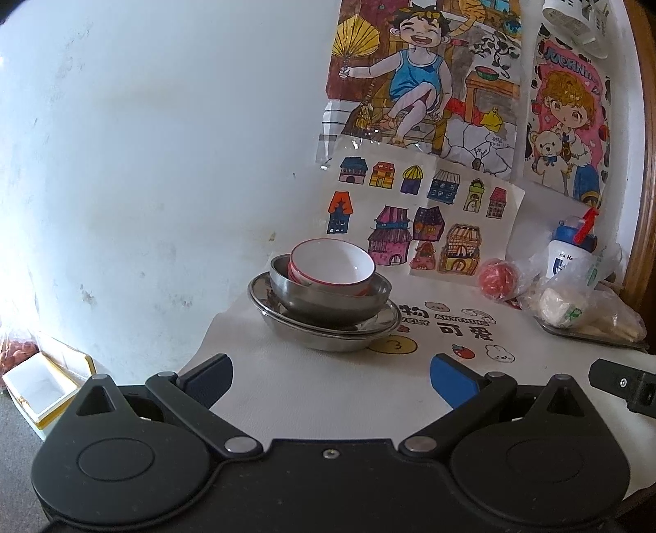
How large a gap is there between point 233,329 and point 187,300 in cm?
40.1

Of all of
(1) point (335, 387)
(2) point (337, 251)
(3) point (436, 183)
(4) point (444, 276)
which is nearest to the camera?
(1) point (335, 387)

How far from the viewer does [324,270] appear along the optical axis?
307 mm

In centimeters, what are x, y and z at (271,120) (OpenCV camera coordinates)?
(-10.8, -29.6, 49.5)

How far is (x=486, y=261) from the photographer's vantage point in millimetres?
516

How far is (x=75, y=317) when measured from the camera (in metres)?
0.677

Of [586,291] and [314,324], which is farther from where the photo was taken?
[586,291]

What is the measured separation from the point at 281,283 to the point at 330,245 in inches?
3.54

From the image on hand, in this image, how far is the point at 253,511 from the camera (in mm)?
41

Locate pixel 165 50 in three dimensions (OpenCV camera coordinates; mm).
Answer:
(-355, -500, 443)

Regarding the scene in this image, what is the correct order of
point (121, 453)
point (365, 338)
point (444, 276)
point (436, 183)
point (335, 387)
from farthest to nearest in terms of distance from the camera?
point (444, 276)
point (436, 183)
point (365, 338)
point (335, 387)
point (121, 453)

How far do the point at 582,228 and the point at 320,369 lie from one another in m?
0.534

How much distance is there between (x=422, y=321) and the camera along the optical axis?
15.15 inches

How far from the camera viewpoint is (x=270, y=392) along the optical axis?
0.222 m

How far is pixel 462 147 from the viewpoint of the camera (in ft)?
1.593

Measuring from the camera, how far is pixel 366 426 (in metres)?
0.202

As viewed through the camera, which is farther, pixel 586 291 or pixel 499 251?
pixel 499 251

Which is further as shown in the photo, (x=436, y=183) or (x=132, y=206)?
(x=132, y=206)

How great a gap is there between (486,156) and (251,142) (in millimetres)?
440

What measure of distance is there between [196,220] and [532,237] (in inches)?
26.95

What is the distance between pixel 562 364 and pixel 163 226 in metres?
0.745

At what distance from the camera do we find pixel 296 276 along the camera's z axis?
294 mm

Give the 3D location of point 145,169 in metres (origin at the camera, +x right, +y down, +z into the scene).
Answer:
(-0.393, -0.241, 0.534)
